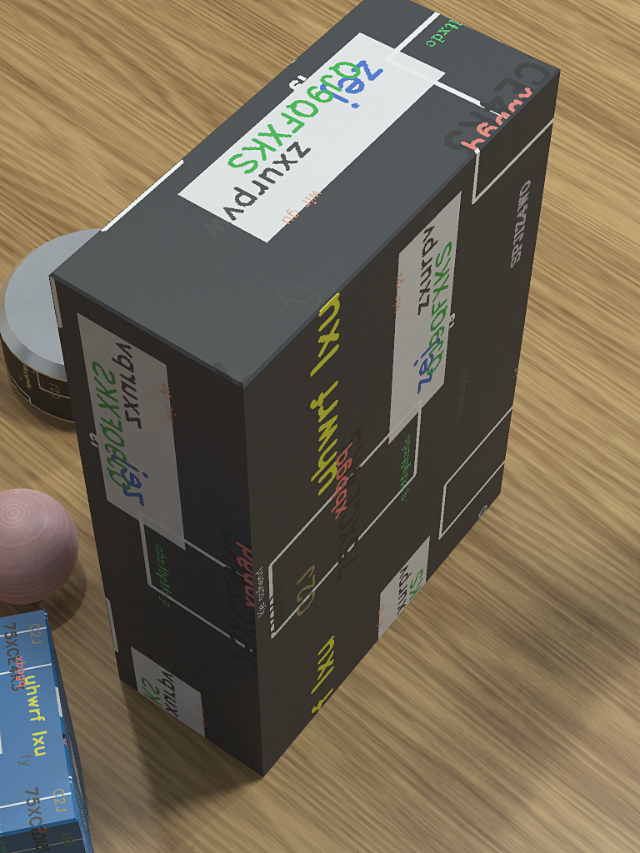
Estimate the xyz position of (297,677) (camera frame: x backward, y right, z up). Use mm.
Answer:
(-587, -7, -85)

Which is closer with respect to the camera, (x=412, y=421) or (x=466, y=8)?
(x=412, y=421)

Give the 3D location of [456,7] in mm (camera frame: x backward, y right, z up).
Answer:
(-873, 68, 210)

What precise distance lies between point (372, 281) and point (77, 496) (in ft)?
0.805

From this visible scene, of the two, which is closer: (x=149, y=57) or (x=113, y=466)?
(x=113, y=466)

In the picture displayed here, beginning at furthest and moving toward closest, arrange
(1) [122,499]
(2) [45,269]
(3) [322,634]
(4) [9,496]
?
(2) [45,269] > (4) [9,496] > (3) [322,634] > (1) [122,499]

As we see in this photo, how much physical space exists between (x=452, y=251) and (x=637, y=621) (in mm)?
200

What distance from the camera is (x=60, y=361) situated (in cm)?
68.2

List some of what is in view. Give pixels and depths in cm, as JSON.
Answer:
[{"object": "box", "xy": [306, 365], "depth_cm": 46.6}]

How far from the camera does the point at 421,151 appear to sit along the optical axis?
49.4cm

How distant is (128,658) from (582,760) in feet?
0.539

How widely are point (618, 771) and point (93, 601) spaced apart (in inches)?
8.00

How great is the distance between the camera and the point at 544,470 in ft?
2.275

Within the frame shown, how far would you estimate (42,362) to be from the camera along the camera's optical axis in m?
0.684

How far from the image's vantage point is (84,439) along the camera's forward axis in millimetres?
518

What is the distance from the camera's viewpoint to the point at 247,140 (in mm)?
496

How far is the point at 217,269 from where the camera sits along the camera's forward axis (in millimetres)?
465

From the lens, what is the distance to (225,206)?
480mm
